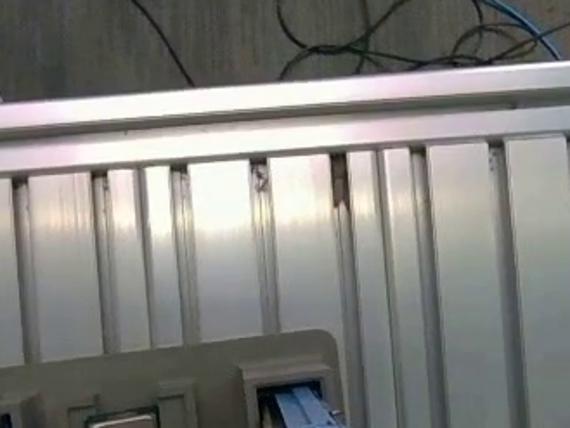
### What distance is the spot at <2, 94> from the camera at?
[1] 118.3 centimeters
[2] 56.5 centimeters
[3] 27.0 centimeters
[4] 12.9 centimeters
1

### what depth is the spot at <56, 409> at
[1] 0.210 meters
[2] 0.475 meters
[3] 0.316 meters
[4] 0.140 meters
3

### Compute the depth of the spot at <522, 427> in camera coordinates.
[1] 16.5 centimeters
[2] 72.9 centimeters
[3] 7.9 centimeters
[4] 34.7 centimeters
4

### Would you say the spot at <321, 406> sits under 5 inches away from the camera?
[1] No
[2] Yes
1

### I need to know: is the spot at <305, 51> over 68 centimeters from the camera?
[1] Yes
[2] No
1

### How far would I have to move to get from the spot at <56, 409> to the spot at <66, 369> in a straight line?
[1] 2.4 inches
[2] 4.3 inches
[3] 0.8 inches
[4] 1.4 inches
3

